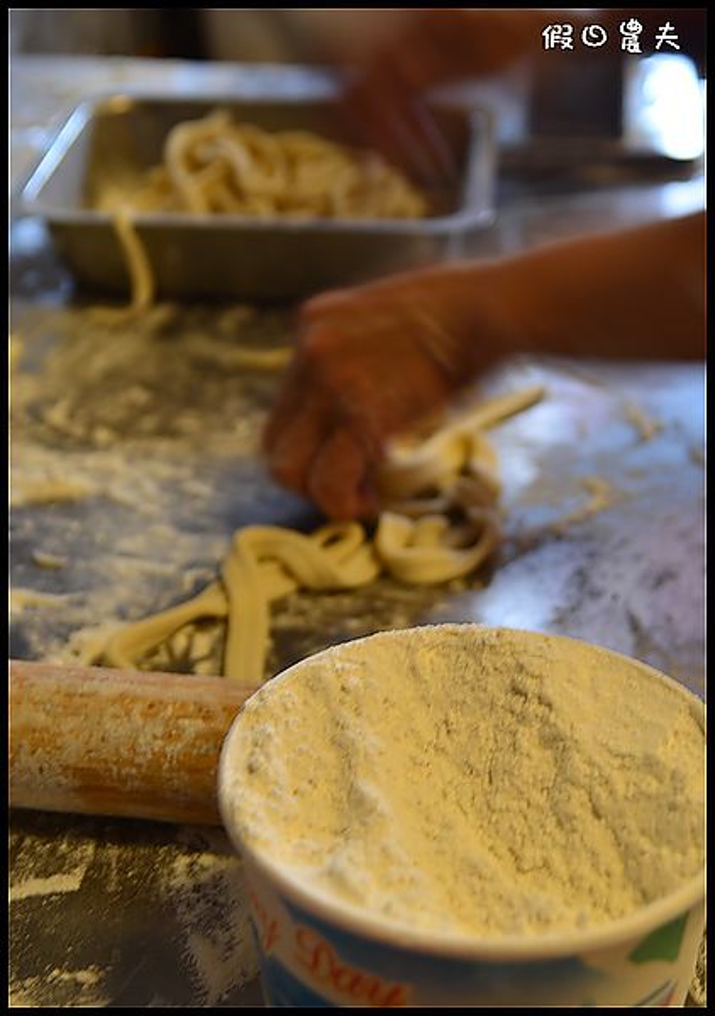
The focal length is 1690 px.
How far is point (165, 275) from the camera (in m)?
0.961
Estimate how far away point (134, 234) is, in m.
0.931
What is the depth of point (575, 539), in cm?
75.8
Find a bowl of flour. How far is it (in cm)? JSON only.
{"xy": [470, 822], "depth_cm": 50.4}
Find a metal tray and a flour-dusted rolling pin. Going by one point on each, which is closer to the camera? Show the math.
Metal tray: pixel (241, 237), depth: about 93.5 cm
Flour-dusted rolling pin: pixel (117, 740), depth: about 58.6 cm
Compare the depths: 58.6 < 93.5
Answer: flour-dusted rolling pin
